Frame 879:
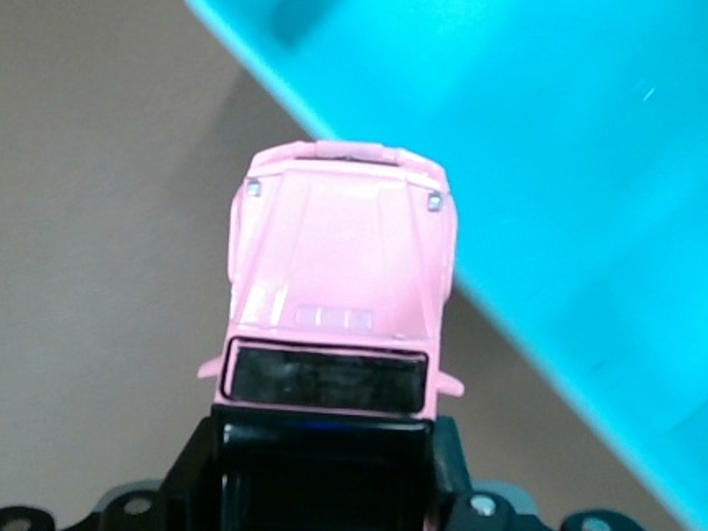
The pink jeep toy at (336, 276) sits 0.133 meters from the camera.
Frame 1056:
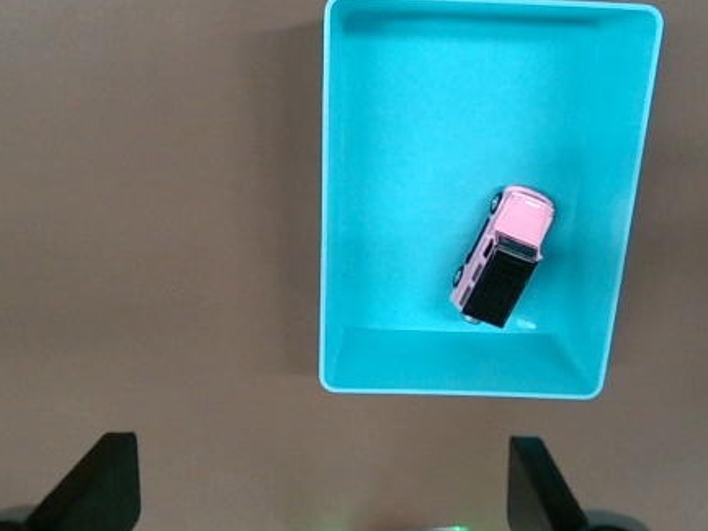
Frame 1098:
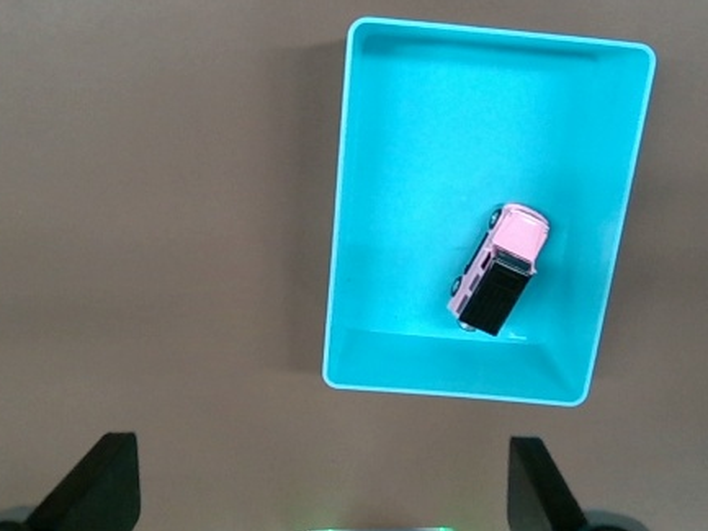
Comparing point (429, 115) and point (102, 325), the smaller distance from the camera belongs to point (429, 115).
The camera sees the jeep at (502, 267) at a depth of 0.583 meters.
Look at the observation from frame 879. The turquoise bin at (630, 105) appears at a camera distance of 0.296 meters.
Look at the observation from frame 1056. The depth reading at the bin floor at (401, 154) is 0.566 meters.
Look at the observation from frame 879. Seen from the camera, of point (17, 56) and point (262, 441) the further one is point (17, 56).
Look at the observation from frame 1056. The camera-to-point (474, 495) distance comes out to 0.708 meters.
